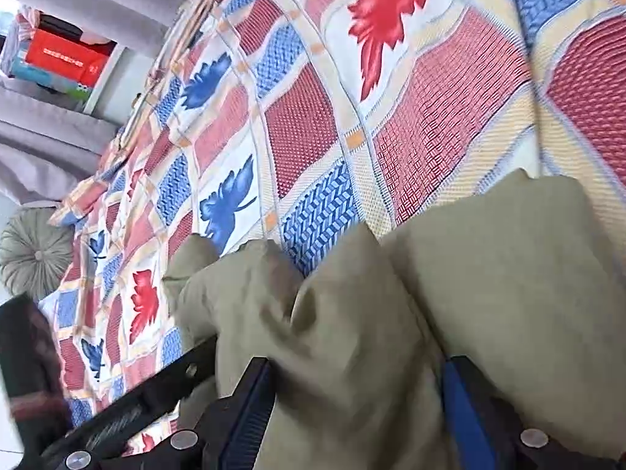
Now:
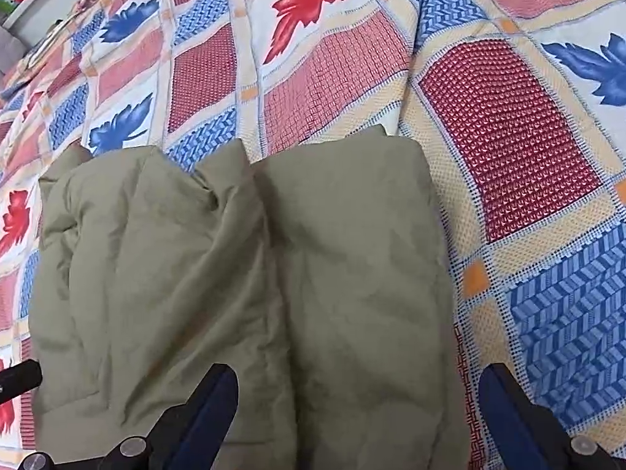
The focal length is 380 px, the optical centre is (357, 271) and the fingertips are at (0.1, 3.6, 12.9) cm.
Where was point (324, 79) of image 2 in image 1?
[436, 110]
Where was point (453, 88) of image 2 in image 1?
[591, 94]
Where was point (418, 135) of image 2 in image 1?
[567, 166]
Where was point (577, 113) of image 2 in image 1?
out of view
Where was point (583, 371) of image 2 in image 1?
out of view
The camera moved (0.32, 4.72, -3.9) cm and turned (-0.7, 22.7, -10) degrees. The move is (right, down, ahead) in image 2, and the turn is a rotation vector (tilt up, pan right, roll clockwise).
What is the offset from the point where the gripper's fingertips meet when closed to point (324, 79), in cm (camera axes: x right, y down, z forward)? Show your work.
In image 1: (436, 110)
Lens distortion: too large to triangulate
Estimated depth ~ 28.5 cm
Right of the camera ~ -2.7 cm
Down from the camera ~ -15.9 cm
From the fingertips = (right, down, depth) - fingertips = (-2.7, -15.9, 28.5) - (0.1, 3.6, 12.9) = (-2.8, -19.5, 15.6) cm
If I closed now, would that point be between the fingertips? no
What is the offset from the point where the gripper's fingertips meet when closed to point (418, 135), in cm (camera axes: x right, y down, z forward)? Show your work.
In image 1: (567, 166)
Lens distortion: large, but it has little effect on this depth
With the camera's turn undone = (567, 166) rotated by (0.7, -22.7, 10) degrees = (412, 196)
Shift in y = 196 - 135 = 61 px
Pixels from centre = 196 - 271 = -75 px
Depth = (focal length * move down - pixels from centre * move ahead) / shift = (380 * 4.72 - (-75) * (-3.9)) / 61 = (1793.6 - 292.5) / 61 = 1501.1 / 61 = 24.6 cm
Right of the camera ~ 4.2 cm
Down from the camera ~ -9.4 cm
From the fingertips = (right, down, depth) - fingertips = (4.2, -9.4, 24.6) - (0.1, 3.6, 12.9) = (4.1, -13.0, 11.7) cm
If I closed now, would that point be between the fingertips? no
